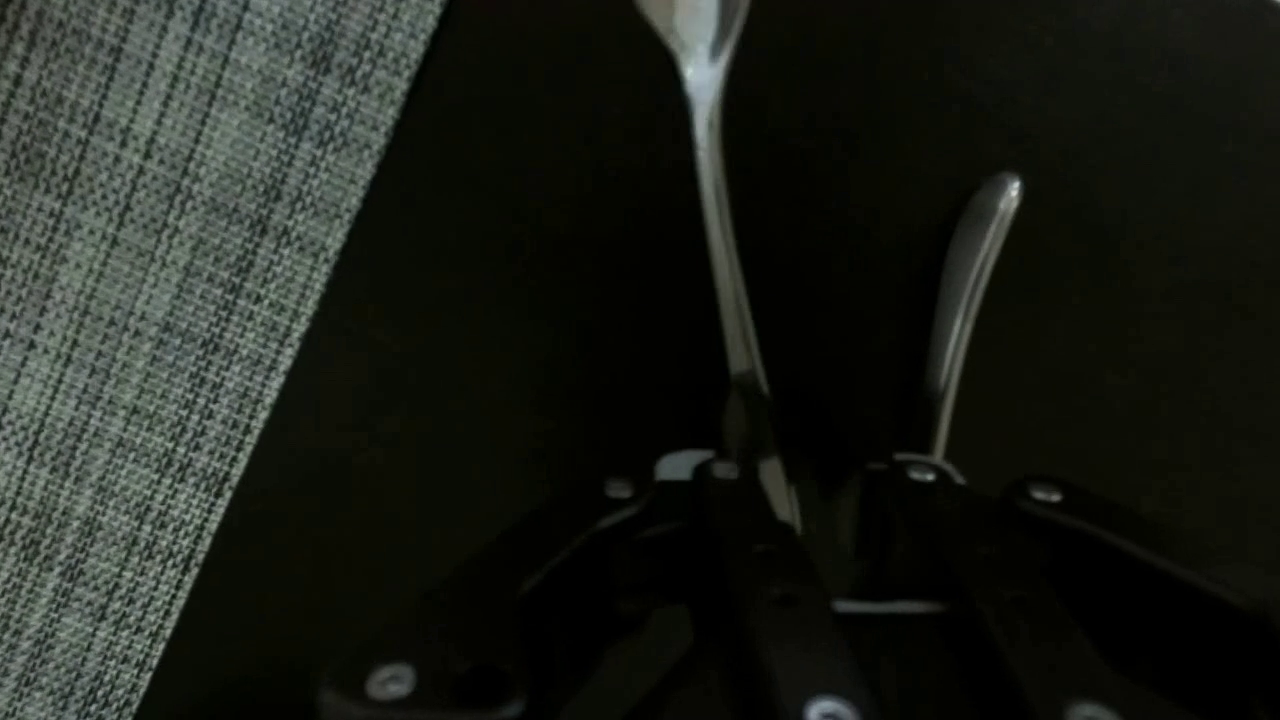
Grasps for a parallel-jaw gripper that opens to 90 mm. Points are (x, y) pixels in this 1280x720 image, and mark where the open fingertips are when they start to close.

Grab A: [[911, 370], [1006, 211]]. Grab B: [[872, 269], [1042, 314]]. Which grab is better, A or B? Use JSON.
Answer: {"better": "B", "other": "too_narrow"}

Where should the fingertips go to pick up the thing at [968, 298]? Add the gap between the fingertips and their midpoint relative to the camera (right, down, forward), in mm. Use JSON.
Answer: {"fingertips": [[894, 278], [1017, 322]], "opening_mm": 31, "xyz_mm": [71, -14, 168]}

